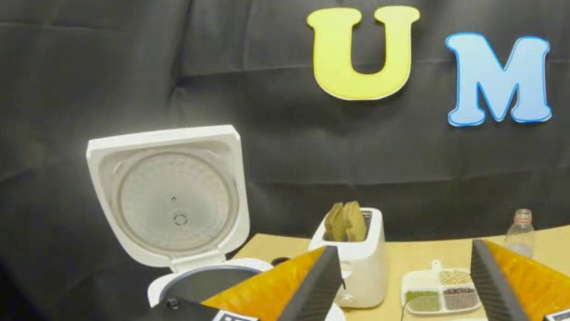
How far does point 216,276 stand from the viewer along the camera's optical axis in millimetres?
507

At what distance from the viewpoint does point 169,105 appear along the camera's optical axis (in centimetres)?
101.0

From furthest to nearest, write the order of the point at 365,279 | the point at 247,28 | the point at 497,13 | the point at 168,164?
the point at 247,28
the point at 497,13
the point at 365,279
the point at 168,164

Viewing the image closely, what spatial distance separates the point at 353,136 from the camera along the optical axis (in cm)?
87.5

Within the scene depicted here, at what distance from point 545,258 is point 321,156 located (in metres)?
0.732

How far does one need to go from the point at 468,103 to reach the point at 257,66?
2.252 ft

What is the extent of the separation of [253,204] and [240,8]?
0.770 meters

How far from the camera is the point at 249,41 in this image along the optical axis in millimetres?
928

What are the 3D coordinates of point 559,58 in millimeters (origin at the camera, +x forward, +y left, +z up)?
(555, -815, 347)

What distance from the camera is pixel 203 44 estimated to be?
3.220ft

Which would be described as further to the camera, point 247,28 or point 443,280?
point 247,28

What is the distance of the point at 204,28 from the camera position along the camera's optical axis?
3.191 feet

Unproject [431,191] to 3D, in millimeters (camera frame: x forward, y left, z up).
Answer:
(827, -443, -118)

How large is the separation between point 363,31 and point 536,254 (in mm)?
900

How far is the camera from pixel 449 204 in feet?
2.679

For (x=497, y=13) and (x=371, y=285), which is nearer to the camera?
(x=371, y=285)

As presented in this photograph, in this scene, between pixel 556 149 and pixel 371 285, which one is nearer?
pixel 371 285

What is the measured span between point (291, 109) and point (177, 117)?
1.470ft

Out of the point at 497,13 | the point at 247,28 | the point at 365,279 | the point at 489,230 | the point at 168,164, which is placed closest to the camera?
the point at 168,164

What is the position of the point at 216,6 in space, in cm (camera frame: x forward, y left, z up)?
(95.0, 31.2, 60.9)

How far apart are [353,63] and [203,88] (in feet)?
1.763

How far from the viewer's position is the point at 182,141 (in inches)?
16.80

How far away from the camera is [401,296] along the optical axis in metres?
0.553
